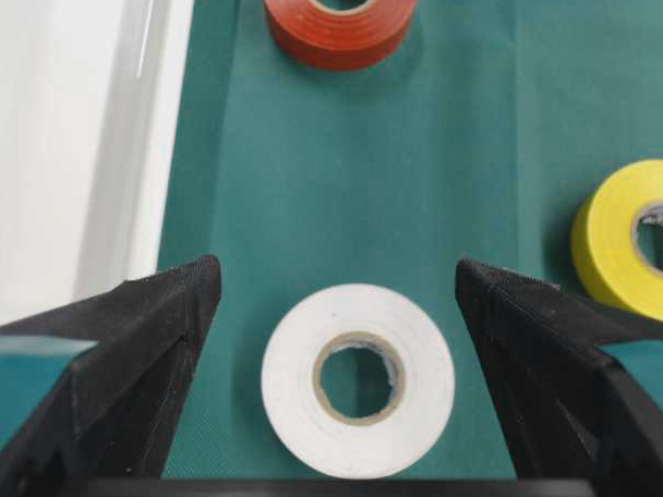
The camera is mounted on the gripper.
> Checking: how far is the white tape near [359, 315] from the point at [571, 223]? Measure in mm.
roughly 114 mm
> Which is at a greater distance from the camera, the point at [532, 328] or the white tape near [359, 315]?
The white tape near [359, 315].
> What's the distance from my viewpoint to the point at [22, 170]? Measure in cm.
The depth is 30.6 cm.
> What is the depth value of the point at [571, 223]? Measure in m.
I'd say 0.321 m.
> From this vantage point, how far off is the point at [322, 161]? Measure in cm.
Roughly 32.1 cm.
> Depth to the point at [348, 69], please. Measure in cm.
It's roughly 33.5 cm from the lens.
